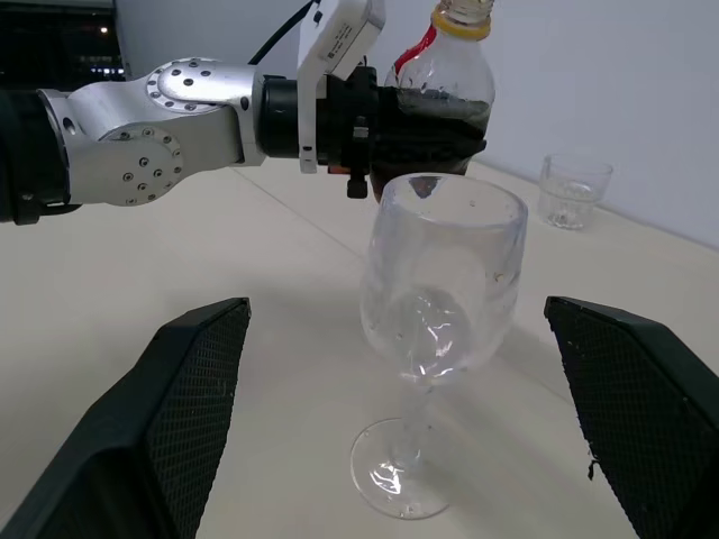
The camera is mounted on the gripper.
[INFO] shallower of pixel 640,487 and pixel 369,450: pixel 640,487
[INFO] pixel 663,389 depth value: 0.066m
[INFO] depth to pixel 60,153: 0.231m
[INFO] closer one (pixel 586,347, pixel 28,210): pixel 586,347
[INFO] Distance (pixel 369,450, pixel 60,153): 0.249m
